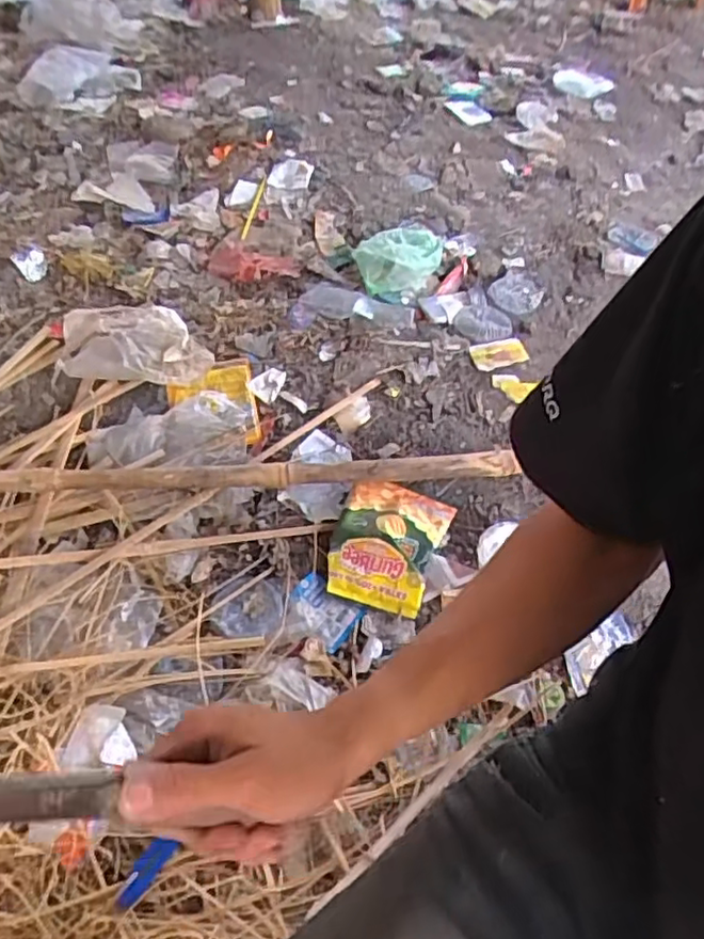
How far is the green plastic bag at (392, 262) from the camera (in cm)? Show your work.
Endpoints: (352, 254), (443, 254)
Physical size ≈ 16.8 cm
Apparent size = 443 - 352 = 91 px
Focal length ≈ 680 px
Depth = focal length · physical size / apparent size = 680 · 16.8 / 91 = 125.5 cm
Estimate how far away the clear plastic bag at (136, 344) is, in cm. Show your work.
Endpoints: (61, 350), (214, 361)
Physical size ≈ 24.1 cm
Apparent size = √((214 - 61)² + (361 - 350)²) = 153 px
Depth = focal length · physical size / apparent size = 680 · 24.1 / 153 = 107.1 cm
